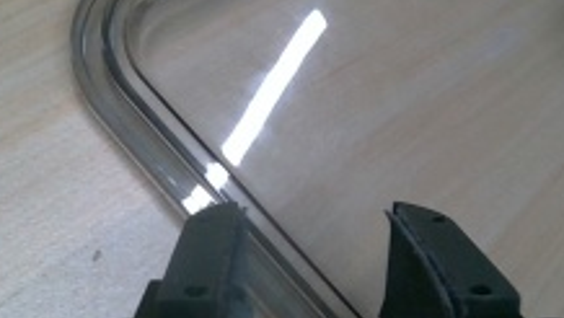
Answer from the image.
closer to camera: the spot at (430, 73) or the spot at (363, 277)? The spot at (363, 277).
Distance from the spot at (360, 179) to the spot at (435, 27)? About 61 millimeters.
the depth at the spot at (262, 252)? About 118 millimeters.
I'm trying to tell which is farther from the camera, the spot at (435, 27) or the spot at (125, 60). The spot at (435, 27).
